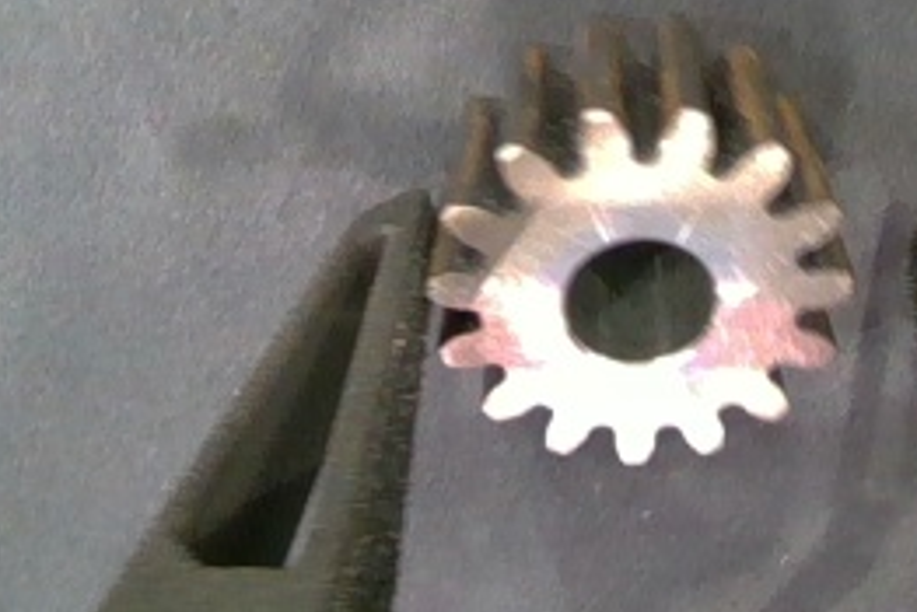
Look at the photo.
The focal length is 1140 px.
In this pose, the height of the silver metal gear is 2 cm.
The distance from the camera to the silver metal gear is 12 cm.
